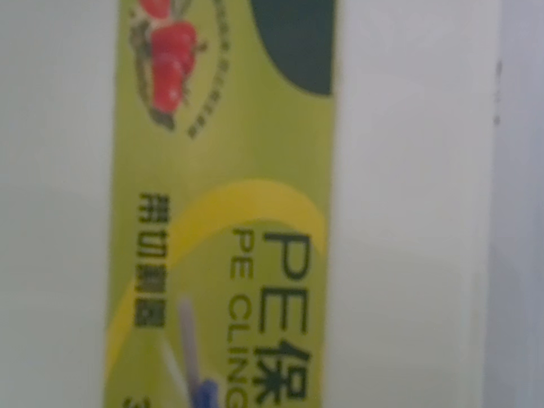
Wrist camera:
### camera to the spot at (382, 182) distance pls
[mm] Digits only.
60

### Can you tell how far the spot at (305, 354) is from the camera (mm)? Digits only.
59

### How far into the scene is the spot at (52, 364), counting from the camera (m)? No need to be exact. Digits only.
0.05

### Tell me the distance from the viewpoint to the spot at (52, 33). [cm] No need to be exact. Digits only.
5

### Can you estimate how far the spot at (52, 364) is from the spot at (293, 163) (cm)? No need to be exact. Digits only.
5

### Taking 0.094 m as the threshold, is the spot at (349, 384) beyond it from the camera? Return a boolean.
false

